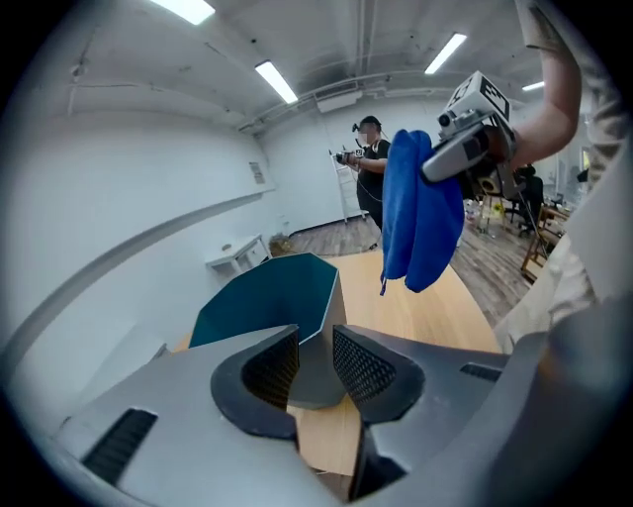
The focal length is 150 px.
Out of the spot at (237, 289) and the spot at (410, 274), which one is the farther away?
The spot at (237, 289).
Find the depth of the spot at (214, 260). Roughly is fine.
Depth: 188 cm.
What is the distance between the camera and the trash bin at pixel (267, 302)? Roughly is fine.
33 cm, roughly.
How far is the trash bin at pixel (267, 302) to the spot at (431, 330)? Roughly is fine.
Straight line: 45 cm.
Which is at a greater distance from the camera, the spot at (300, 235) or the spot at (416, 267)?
The spot at (300, 235) is the more distant one.
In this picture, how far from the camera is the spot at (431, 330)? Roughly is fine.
Around 34 cm.
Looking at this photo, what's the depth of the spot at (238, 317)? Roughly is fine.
I'd estimate 29 cm.
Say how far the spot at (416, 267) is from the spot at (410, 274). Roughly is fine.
It's about 1 cm.
